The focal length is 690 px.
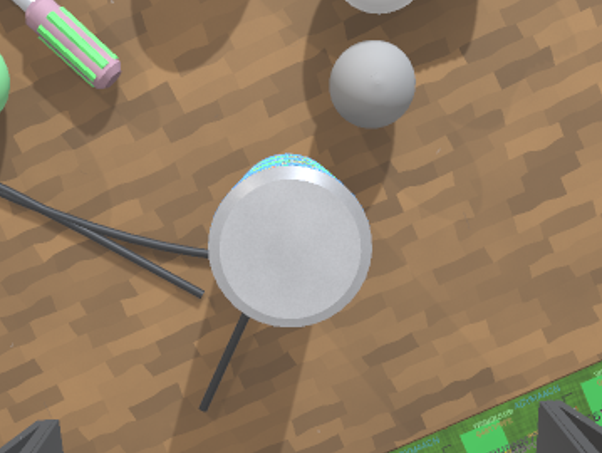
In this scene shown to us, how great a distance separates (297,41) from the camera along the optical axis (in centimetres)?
34.2

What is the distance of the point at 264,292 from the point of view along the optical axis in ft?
0.726

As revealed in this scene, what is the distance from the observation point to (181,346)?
36.1 cm

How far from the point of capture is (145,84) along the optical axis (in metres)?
0.343

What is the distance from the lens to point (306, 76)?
344mm

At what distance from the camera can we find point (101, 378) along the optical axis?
14.25 inches

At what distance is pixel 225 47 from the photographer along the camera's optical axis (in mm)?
341

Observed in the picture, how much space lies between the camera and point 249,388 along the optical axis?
14.36 inches

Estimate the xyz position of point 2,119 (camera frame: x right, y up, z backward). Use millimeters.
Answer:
(-147, 52, -343)
